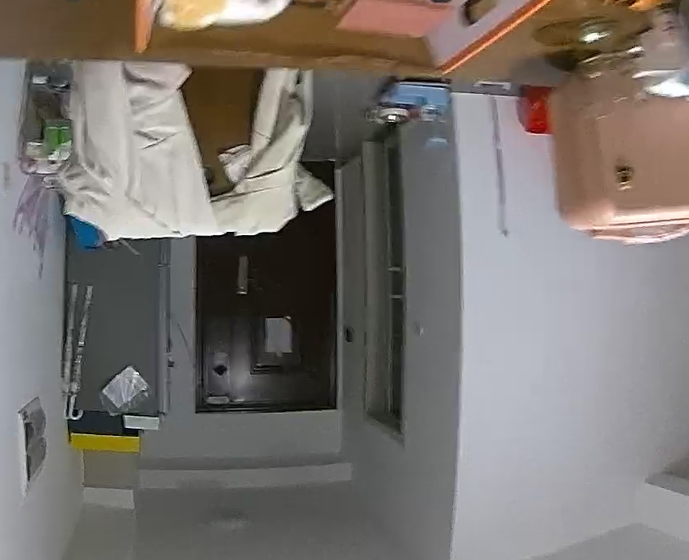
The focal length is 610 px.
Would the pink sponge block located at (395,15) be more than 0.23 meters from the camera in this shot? yep
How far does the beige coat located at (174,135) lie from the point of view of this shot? approximately 1.21 meters
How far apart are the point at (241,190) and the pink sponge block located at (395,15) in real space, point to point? approximately 0.79 meters
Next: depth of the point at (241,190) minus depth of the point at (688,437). approximately -2.16 meters
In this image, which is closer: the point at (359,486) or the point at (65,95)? the point at (65,95)
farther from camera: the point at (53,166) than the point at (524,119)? nope
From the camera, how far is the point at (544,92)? approximately 2.90 meters
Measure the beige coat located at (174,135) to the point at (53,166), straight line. approximately 1.02 meters
